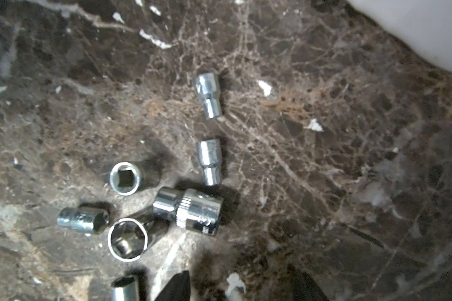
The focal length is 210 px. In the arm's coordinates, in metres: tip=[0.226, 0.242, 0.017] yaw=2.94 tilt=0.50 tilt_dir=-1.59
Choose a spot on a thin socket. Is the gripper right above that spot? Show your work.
Thin socket: at (85, 219)
Where the gripper would land: (240, 274)
Error right in the image ≈ -0.069 m
Error up in the image ≈ 0.025 m
Image right, in the arm's axes = (cos(yaw), sin(yaw)) = (cos(2.94), sin(2.94)) = (-0.980, 0.200)
Image up, in the arm's axes = (-sin(yaw), cos(yaw)) = (-0.200, -0.980)
Move = error right × image right + error up × image up = -0.069 × (-0.980, 0.200) + 0.025 × (-0.200, -0.980) = (0.063, -0.038) m
Target = tip + move = (0.226, 0.242) + (0.063, -0.038) = (0.289, 0.204) m
Length of the move = √(0.063² + (-0.038)²) = 0.074 m
Lined up (within 0.02 m)? 0.074 ≥ 0.02, so no
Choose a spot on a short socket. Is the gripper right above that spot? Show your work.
Short socket: at (206, 81)
Where the gripper would land: (240, 274)
Error right in the image ≈ -0.015 m
Error up in the image ≈ 0.082 m
Image right, in the arm's axes = (cos(yaw), sin(yaw)) = (cos(2.94), sin(2.94)) = (-0.980, 0.200)
Image up, in the arm's axes = (-sin(yaw), cos(yaw)) = (-0.200, -0.980)
Move = error right × image right + error up × image up = -0.015 × (-0.980, 0.200) + 0.082 × (-0.200, -0.980) = (-0.002, -0.083) m
Target = tip + move = (0.226, 0.242) + (-0.002, -0.083) = (0.224, 0.159) m
Length of the move = √((-0.002)² + (-0.083)²) = 0.083 m
Lined up (within 0.02 m)? 0.083 ≥ 0.02, so no
